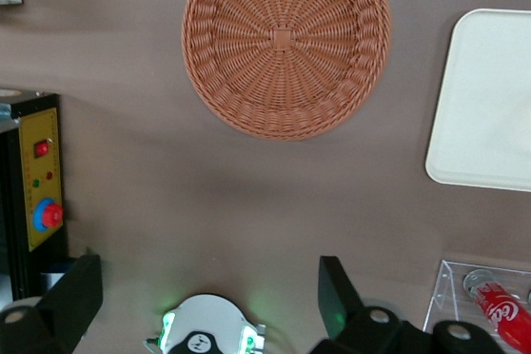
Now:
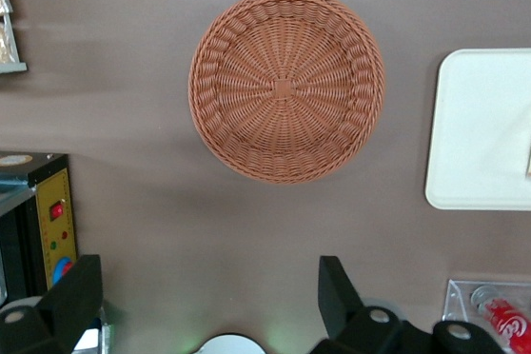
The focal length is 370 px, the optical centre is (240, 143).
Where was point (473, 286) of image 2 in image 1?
[467, 269]
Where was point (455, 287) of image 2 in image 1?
[447, 268]
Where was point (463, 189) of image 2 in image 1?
[467, 164]
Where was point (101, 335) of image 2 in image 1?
hidden
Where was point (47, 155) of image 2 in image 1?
[36, 92]
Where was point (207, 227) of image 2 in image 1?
[195, 182]
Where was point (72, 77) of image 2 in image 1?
[67, 13]
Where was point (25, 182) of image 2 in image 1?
[8, 112]
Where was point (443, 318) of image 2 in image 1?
[432, 300]
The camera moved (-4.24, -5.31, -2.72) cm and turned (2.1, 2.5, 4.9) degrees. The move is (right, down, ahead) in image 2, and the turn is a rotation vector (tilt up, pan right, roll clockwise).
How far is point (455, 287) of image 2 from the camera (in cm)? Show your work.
Same point in image 1: (447, 268)
Lens distortion: small
Without the rotation = (447, 268) rotated by (-2.1, -2.5, -4.9) degrees = (439, 263)
Shift in y = 263 - 287 = -24 px
Pixels from centre = 263 - 143 = 120 px
Depth = (focal length · move down - pixels from centre · move ahead) / shift = (370 · (-5.31) - 120 · (-2.72)) / (-24) = (-1964.7 - (-326.4)) / (-24) = -1638.3 / (-24) = 68.3 cm
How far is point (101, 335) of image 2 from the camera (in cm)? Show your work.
Same point in image 1: hidden, so can't triangulate
Depth by eye ≈ 70.5 cm
